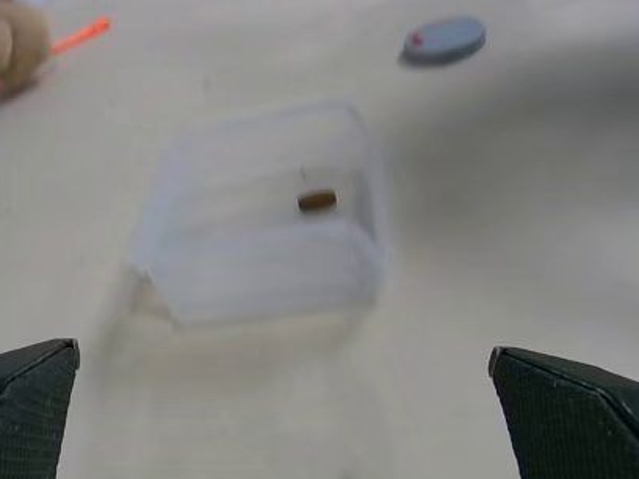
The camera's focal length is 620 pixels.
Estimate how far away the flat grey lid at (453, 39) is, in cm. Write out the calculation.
Real size ≈ 5.6 cm
Endpoints: (400, 53), (485, 31)
Size in pixels = √((485 - 400)² + (53 - 31)²) = 88 px
Distance from the camera = focal length · real size / size in pixels = 620 · 5.6 / 88 = 39.5 cm
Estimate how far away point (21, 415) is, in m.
0.078
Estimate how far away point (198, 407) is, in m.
0.250
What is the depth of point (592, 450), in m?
0.075
